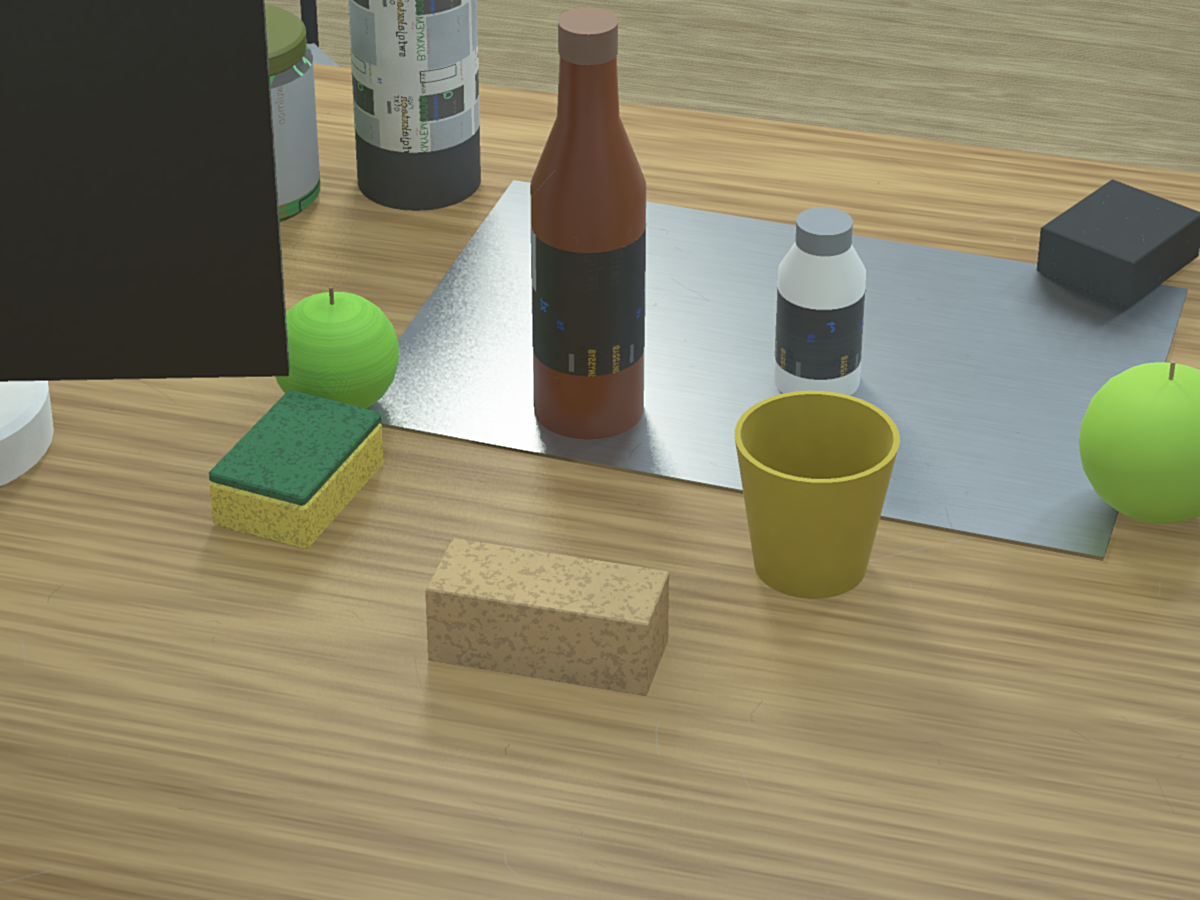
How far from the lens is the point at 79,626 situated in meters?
1.45

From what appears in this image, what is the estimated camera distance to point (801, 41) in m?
3.80

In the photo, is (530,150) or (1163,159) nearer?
(530,150)

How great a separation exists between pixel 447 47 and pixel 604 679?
1.595 feet

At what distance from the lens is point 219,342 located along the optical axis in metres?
1.37

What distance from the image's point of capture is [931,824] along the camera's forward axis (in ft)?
4.36

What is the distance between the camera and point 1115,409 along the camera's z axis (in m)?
1.48

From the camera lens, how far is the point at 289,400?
155.5cm

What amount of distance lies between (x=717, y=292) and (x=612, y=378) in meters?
0.17

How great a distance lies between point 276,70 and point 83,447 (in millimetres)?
275

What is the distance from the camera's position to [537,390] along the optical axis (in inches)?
62.38

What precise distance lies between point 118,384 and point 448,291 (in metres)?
0.20

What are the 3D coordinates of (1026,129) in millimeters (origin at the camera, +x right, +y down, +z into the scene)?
(518, -389, 3602)

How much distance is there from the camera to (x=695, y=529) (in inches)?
59.73

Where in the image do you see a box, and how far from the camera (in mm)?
[548,616], 1392 mm

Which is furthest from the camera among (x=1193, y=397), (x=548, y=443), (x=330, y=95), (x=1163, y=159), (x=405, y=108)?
(x=1163, y=159)

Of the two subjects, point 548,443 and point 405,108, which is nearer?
point 548,443

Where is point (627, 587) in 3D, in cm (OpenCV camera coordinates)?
(1.3, 6.5, 140.4)
